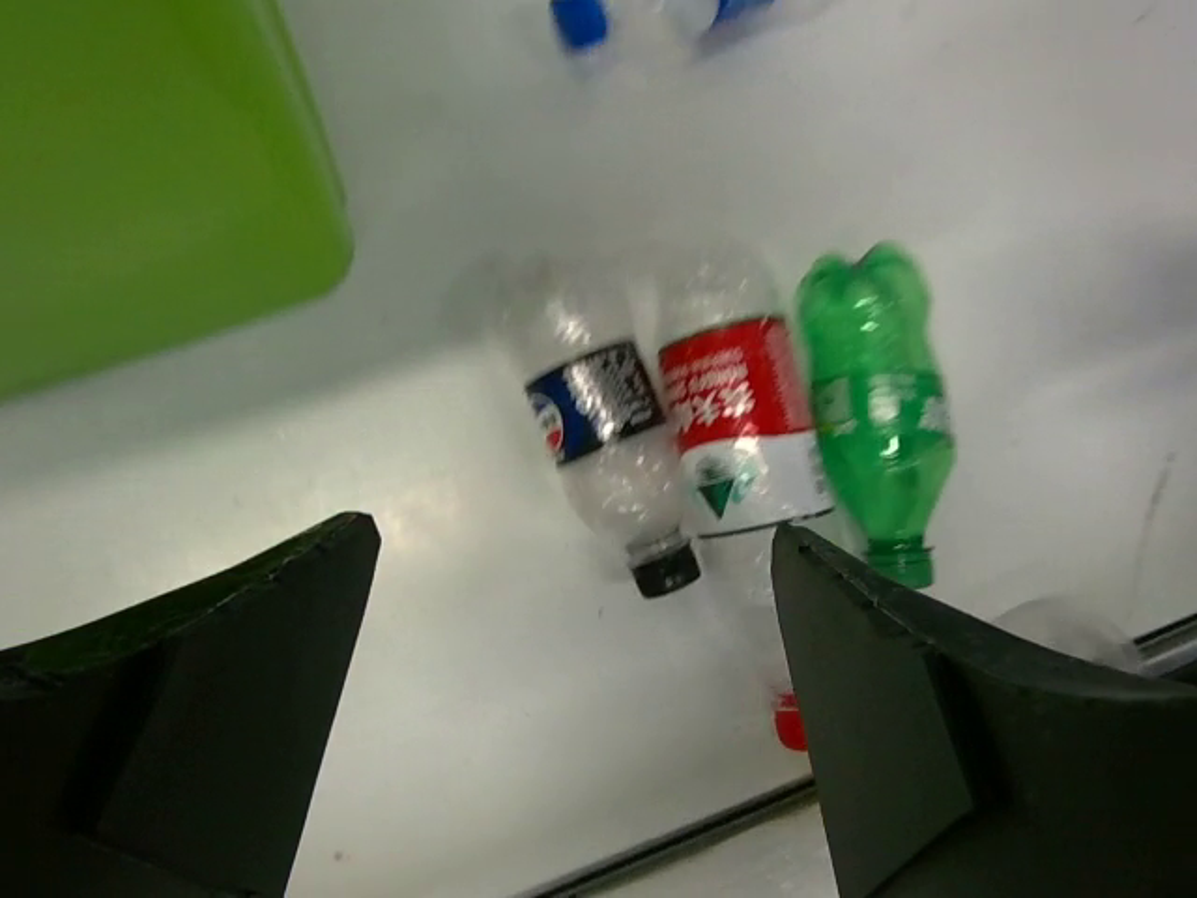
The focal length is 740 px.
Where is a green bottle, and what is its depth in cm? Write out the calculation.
Location: (883, 421)
Endpoints: (819, 430), (948, 408)
Size in pixels = sqrt((948 - 819)^2 + (430 - 408)^2) = 131 px
Physical size ≈ 5.8 cm
Depth = focal length * physical size / size in pixels = 740 * 5.8 / 131 = 32.8 cm
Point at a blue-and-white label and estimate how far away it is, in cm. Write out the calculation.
Location: (595, 401)
Endpoints: (540, 424), (647, 379)
Size in pixels = sqrt((647 - 540)^2 + (424 - 379)^2) = 116 px
Physical size ≈ 5.1 cm
Depth = focal length * physical size / size in pixels = 740 * 5.1 / 116 = 32.5 cm
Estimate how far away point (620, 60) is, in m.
0.391
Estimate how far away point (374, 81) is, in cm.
37.4
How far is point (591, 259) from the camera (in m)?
0.377
